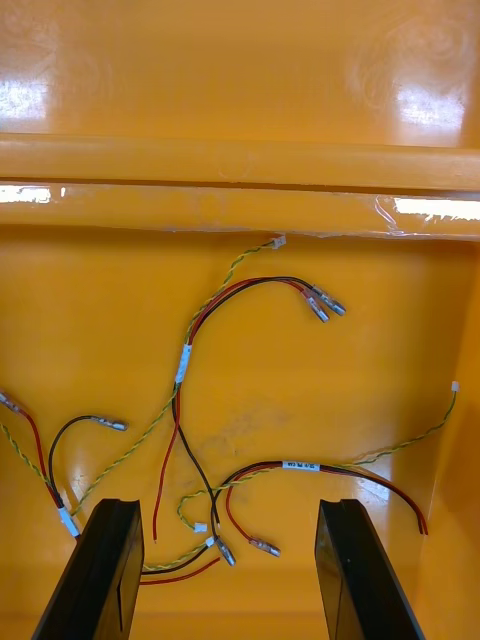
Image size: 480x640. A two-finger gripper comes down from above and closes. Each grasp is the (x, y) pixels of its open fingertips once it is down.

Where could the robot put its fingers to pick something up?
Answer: [[290, 337], [356, 271]]

